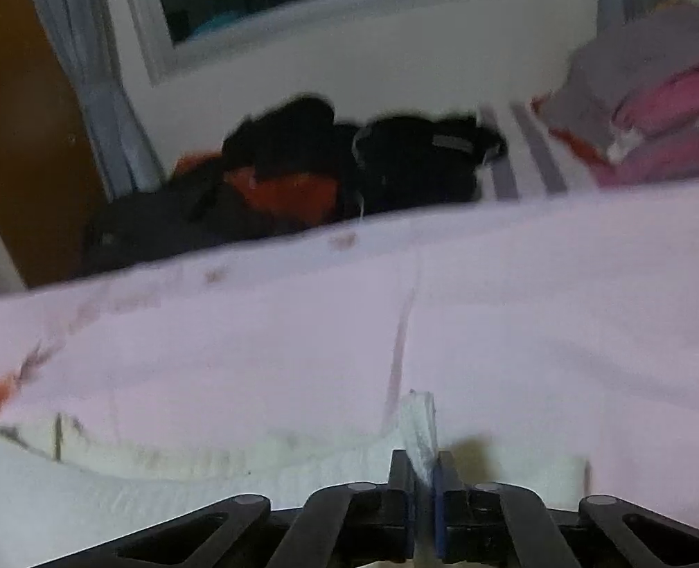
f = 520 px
Is the surface at [387, 71] more in the foreground than the pink floral bedspread at pixel [631, 310]?

No.

Any idea how far the surface at [270, 189] is from the surface at [126, 430]? Use a full sentence.

The straight-line distance between the surface at [270, 189] and the surface at [126, 430] is 0.878 m.

Compute the depth of the surface at [385, 536] in camera coordinates. Use a full sentence.

The estimated depth of the surface at [385, 536] from the camera is 0.088 m.

